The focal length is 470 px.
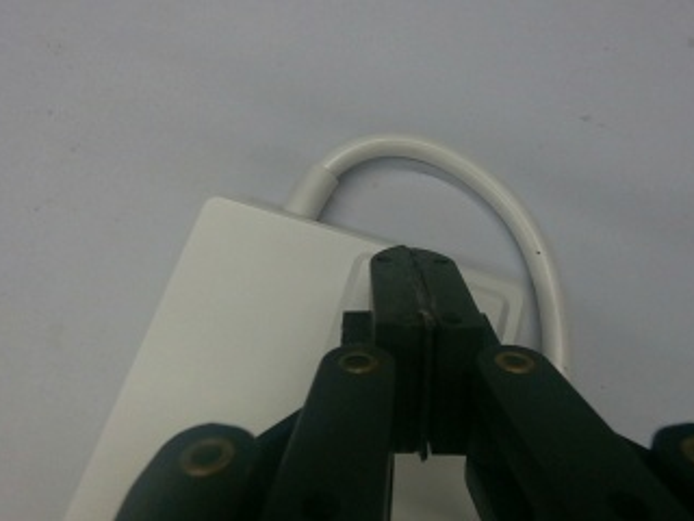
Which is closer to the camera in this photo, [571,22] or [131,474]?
[131,474]

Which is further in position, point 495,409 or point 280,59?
point 280,59

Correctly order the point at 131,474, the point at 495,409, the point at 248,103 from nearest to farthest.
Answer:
the point at 495,409 → the point at 131,474 → the point at 248,103

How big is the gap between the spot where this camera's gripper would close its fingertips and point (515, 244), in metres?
0.047

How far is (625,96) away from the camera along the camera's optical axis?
151 mm

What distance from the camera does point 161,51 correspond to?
16.4 cm

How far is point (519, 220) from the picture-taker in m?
0.135

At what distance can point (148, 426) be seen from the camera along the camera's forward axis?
107 mm

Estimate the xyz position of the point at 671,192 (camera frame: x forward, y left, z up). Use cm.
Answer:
(14.1, -10.0, 2.1)

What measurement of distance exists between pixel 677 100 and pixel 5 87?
0.738ft

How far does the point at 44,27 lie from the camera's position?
0.557 feet

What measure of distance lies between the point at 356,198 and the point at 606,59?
98mm

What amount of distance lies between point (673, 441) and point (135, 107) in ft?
0.549

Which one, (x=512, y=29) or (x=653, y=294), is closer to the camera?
(x=653, y=294)

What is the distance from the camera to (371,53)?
0.526 feet

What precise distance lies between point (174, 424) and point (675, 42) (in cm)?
19.4

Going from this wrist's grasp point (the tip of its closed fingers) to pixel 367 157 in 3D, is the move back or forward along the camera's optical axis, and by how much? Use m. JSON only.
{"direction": "forward", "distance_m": 0.031}

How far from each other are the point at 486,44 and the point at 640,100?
5.4cm

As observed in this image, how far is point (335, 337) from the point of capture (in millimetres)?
110

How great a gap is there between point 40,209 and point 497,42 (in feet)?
0.521

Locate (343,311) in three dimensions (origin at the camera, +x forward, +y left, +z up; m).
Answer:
(0.110, 0.001, -0.012)

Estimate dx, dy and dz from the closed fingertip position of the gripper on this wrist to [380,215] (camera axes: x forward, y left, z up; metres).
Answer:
(0.031, 0.003, 0.020)

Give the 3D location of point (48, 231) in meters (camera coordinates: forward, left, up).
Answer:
(0.148, 0.092, 0.009)

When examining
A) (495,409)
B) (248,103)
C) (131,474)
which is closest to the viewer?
(495,409)

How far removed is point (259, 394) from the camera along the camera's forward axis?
4.23 inches

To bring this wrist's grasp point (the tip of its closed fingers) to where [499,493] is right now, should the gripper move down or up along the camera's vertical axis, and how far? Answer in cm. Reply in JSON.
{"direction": "down", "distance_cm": 2.6}

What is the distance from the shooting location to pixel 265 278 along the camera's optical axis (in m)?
0.115
